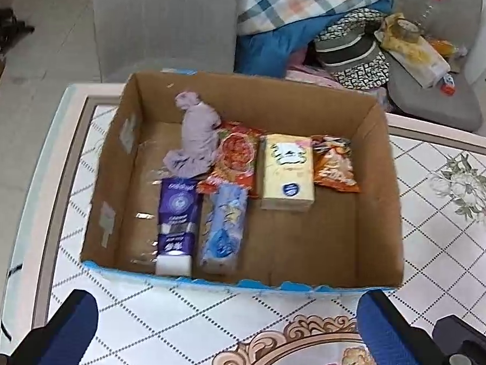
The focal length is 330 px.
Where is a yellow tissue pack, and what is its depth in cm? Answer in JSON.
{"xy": [286, 172], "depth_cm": 39.8}
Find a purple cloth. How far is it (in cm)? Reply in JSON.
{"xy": [196, 140], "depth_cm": 40.7}
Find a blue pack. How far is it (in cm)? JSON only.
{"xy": [224, 229], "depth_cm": 35.0}
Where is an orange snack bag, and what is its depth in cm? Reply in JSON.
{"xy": [335, 164], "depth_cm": 40.1}
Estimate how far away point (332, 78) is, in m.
0.992
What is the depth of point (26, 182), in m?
1.165
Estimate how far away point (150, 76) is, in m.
0.387
